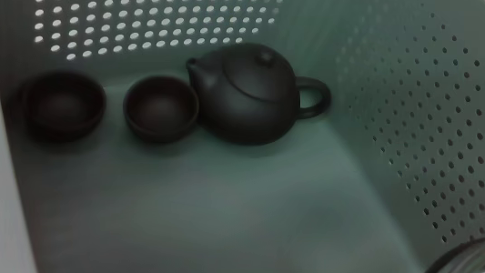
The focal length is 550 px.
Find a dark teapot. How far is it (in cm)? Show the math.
Position in the image: (245, 83)
Endpoints: (249, 44), (273, 140)
Span in pixels = √((273 - 249)² + (140 - 44)²) = 99 px
Real span ≈ 7.2 cm
Depth = focal length × real span / span in pixels = 550 × 7.2 / 99 = 40.0 cm
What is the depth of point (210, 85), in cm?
37.2
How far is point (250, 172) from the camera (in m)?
0.379
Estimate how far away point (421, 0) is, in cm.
33.9
